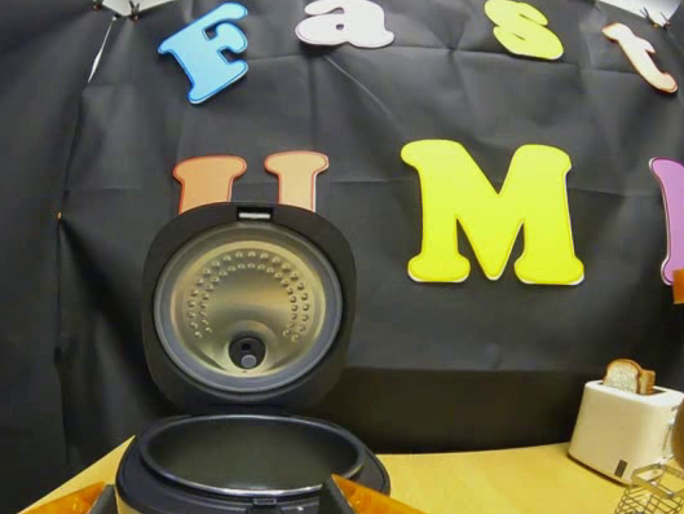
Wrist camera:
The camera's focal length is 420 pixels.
line length the surface at column 198, row 47 to the surface at column 142, row 14:
33.5 centimetres
camera proximity the surface at column 198, row 47 vs the surface at column 398, row 145:
The surface at column 398, row 145
the surface at column 413, row 82 camera depth:
76.5 centimetres
farther from lens, the surface at column 357, row 101 or the surface at column 142, row 14:
The surface at column 142, row 14
closer to camera (the surface at column 291, row 152 vs the surface at column 485, row 508):
The surface at column 485, row 508
